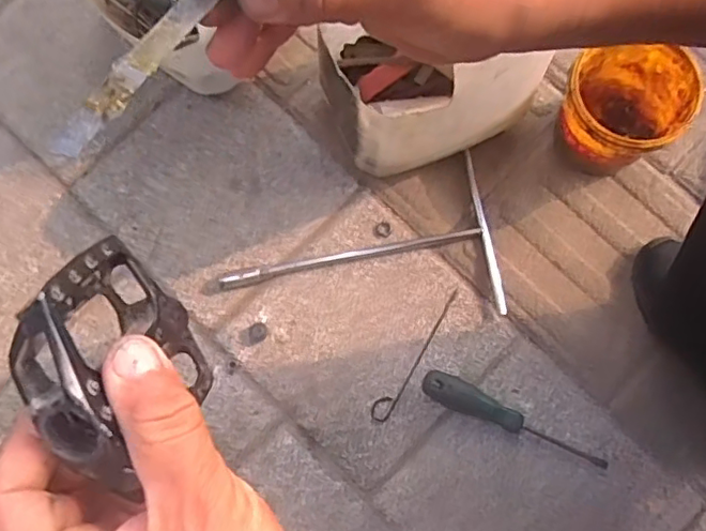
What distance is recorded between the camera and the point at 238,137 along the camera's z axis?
29.19 inches

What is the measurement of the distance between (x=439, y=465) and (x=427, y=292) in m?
0.187

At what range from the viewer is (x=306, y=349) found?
702 mm

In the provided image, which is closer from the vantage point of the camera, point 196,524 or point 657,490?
point 196,524

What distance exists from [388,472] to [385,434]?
0.131ft

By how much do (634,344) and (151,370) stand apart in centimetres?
59.4

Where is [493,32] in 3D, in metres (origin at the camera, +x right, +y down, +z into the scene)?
(0.054, -0.090, 0.243)

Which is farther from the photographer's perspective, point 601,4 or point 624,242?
point 624,242

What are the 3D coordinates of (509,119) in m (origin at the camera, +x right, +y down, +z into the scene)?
(0.175, -0.163, 0.699)

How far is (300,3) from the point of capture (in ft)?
0.749

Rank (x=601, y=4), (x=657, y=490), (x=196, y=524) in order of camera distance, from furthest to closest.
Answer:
(x=657, y=490), (x=601, y=4), (x=196, y=524)

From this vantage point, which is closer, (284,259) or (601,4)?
(601,4)

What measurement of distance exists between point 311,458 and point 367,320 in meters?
0.161

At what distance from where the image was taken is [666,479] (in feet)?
2.160

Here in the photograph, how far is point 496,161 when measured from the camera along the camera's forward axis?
0.726 meters

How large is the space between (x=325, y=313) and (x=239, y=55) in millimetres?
468

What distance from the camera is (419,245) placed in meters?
0.721

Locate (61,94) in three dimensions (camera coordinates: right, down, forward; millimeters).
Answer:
(-353, -206, 759)

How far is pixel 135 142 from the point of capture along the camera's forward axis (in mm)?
751

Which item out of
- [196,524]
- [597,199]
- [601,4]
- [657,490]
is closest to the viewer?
[196,524]

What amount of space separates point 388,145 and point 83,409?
456mm

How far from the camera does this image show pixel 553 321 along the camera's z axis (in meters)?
0.697

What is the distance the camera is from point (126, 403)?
8.89 inches
